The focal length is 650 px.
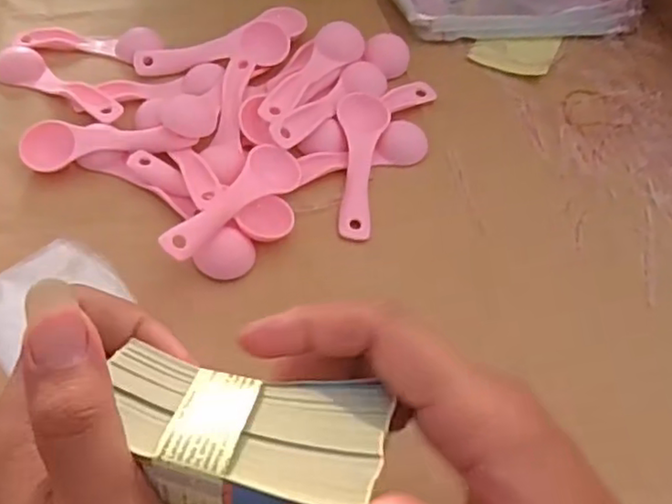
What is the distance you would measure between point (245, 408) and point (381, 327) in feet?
0.161

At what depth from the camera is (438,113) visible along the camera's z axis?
478 mm

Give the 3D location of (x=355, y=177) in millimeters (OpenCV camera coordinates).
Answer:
(12, -49, 431)

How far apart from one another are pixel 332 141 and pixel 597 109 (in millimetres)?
208

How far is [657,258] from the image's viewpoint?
0.432 m

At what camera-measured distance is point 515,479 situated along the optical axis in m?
0.188

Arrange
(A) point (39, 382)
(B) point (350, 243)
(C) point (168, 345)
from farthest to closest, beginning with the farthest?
(B) point (350, 243) → (C) point (168, 345) → (A) point (39, 382)

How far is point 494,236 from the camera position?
42.1 centimetres

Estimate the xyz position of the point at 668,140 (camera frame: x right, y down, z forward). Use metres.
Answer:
(0.233, -0.080, 0.490)

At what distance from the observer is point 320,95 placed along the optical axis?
45.3cm

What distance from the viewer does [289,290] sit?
0.385 meters

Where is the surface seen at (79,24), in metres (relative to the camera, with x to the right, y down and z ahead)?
(-0.200, -0.177, 0.485)

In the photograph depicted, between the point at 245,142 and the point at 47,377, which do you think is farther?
the point at 245,142

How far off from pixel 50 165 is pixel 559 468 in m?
0.338

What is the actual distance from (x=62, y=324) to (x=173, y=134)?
0.259 m

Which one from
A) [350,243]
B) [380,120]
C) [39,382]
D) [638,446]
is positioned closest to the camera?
[39,382]

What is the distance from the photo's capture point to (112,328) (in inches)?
8.25

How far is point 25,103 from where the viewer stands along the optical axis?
1.415ft

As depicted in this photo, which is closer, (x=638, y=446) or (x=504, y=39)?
(x=638, y=446)

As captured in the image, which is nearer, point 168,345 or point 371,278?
point 168,345

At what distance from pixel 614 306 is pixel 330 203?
0.584 feet

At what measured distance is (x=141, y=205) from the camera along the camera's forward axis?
398 mm

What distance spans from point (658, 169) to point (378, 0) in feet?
0.834
